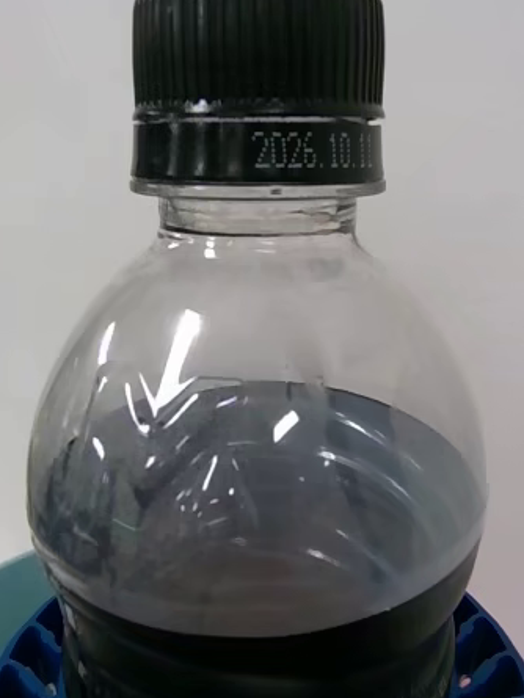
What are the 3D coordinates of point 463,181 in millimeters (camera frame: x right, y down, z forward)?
(75, -63, 236)

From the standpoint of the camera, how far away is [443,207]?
24.3 centimetres

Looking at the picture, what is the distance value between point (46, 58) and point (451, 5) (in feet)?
0.89

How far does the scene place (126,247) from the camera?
1.270 ft

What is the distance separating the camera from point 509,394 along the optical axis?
242 millimetres

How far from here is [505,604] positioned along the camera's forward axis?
0.26 m

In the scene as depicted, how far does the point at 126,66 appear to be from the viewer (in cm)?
34.6

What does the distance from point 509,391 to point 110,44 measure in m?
0.28

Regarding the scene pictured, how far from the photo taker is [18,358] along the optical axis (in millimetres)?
535

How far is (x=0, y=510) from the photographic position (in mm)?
671

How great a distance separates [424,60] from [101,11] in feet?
0.67

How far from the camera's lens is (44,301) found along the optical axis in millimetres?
477

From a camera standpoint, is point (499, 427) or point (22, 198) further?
point (22, 198)

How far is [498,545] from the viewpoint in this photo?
0.854 ft

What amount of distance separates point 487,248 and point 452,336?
0.04 meters

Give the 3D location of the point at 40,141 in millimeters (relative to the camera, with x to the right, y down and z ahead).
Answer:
(-150, -140, 423)

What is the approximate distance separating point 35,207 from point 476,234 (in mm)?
329

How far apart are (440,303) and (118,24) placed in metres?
0.24

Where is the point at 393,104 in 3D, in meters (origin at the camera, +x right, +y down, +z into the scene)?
(0.051, -0.096, 0.247)
